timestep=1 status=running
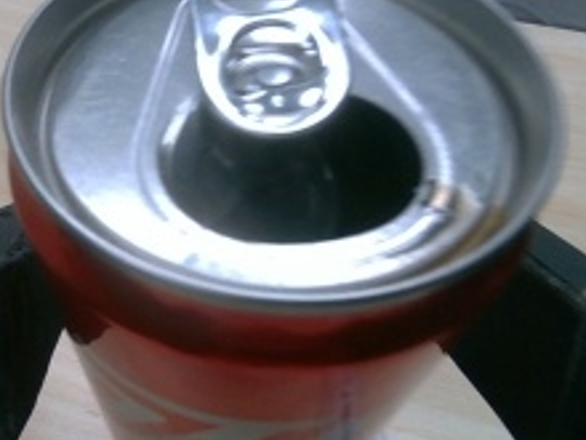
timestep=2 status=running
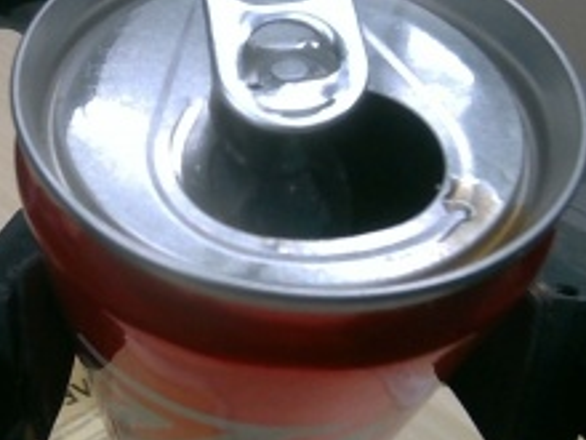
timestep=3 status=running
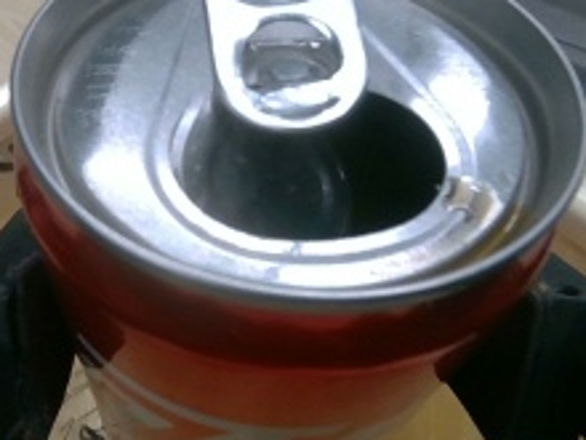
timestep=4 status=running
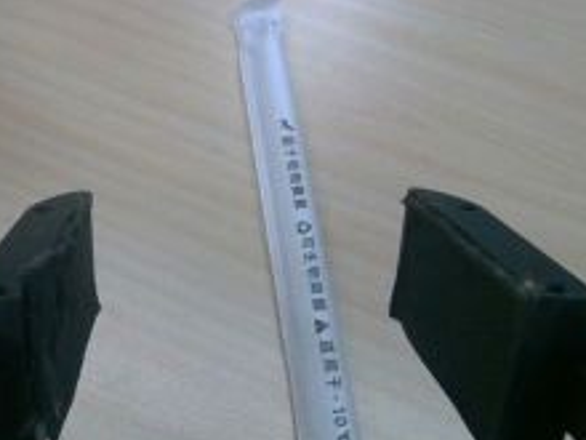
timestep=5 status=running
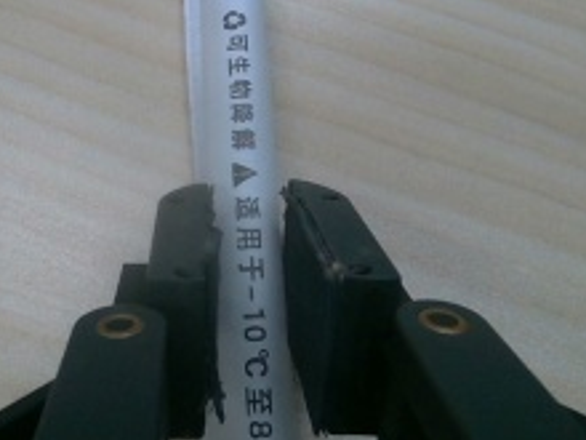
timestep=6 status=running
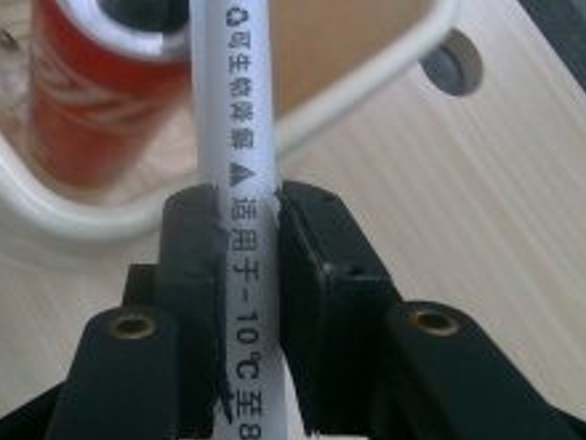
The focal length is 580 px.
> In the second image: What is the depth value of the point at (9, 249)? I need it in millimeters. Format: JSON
{"answer_mm": 75}
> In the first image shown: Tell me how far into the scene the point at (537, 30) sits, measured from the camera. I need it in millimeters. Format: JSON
{"answer_mm": 322}
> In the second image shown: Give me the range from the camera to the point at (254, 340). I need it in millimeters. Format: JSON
{"answer_mm": 59}
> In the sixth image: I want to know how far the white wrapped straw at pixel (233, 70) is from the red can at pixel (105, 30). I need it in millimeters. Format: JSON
{"answer_mm": 51}
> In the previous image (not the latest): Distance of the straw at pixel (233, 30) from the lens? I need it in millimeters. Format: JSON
{"answer_mm": 108}
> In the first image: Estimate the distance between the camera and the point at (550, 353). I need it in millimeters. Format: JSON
{"answer_mm": 79}
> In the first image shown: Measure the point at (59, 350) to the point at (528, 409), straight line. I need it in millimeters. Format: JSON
{"answer_mm": 149}
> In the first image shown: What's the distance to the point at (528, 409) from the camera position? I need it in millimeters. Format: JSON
{"answer_mm": 83}
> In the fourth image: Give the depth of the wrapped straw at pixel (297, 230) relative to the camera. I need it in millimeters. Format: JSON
{"answer_mm": 208}
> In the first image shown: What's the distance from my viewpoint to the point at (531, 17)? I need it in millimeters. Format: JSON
{"answer_mm": 1437}
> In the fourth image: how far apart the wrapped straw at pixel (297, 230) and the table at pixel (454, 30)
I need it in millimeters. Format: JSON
{"answer_mm": 153}
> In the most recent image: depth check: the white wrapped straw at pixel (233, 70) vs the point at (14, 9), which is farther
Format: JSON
{"answer": "point at (14, 9)"}
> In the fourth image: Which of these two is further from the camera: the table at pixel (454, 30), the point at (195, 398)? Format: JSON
{"answer": "table at pixel (454, 30)"}
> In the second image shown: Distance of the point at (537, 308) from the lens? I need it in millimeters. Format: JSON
{"answer_mm": 75}
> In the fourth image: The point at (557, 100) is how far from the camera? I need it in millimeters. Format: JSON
{"answer_mm": 286}
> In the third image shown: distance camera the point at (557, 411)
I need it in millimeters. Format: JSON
{"answer_mm": 82}
